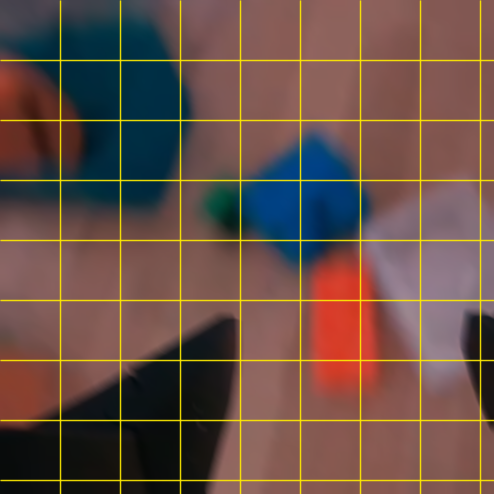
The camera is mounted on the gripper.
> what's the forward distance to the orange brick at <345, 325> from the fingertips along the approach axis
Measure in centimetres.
10.7 cm
